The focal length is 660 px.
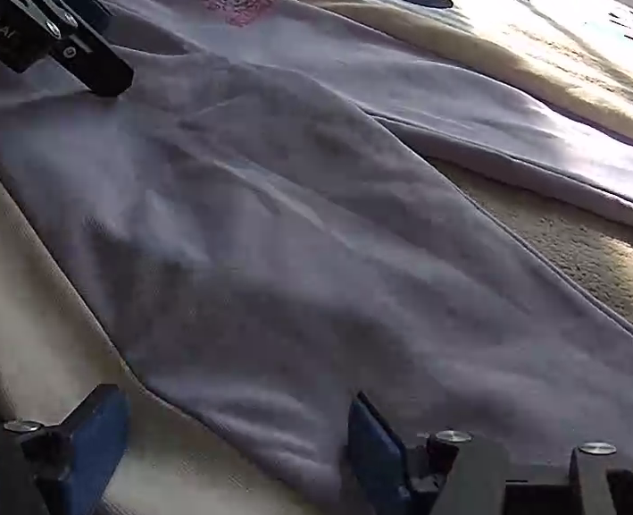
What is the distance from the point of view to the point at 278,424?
6.09 inches

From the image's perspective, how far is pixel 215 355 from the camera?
0.550ft

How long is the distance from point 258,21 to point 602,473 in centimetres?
34.5

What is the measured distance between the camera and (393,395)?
169 mm

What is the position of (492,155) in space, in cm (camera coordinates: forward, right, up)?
(28.0, 7.7, 4.4)

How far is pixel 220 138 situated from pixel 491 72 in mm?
228

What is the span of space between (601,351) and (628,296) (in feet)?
0.16

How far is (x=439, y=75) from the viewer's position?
358mm

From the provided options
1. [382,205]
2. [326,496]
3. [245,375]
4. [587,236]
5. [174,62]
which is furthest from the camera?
[174,62]

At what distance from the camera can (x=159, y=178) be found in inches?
8.64

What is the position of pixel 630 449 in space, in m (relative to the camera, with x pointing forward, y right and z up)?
(0.165, 0.089, -0.053)

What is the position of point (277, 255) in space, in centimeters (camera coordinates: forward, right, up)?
(19.8, -1.2, 0.1)

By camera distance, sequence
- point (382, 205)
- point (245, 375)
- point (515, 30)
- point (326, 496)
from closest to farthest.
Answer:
point (326, 496), point (245, 375), point (382, 205), point (515, 30)

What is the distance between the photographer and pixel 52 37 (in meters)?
0.21

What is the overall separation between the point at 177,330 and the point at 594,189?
20.1 cm

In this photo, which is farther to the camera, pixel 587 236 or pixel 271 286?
pixel 587 236

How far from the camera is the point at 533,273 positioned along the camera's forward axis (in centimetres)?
21.8

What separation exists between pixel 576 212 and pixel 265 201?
146 millimetres

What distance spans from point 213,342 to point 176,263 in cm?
2.9

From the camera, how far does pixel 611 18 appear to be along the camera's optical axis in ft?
2.67

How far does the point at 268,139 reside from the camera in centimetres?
24.7

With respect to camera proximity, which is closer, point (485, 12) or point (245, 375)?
point (245, 375)

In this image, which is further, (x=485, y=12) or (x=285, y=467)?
(x=485, y=12)
